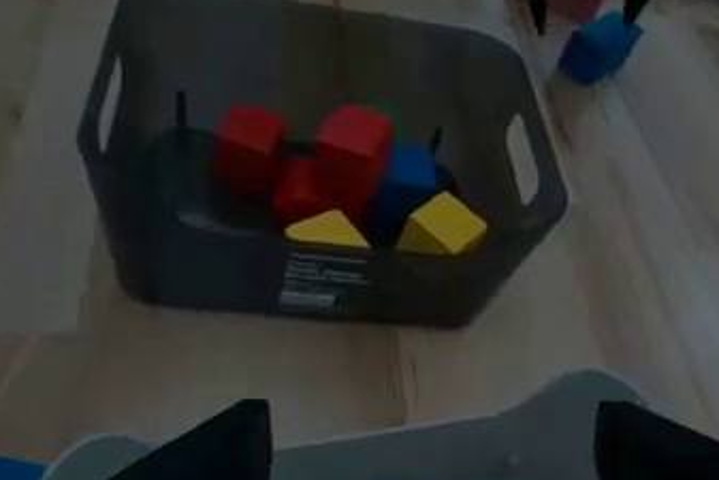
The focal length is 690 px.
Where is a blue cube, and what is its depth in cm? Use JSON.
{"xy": [602, 45], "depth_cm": 48.6}
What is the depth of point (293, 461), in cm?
23.0
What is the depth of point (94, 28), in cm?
42.0
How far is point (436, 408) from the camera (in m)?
0.310
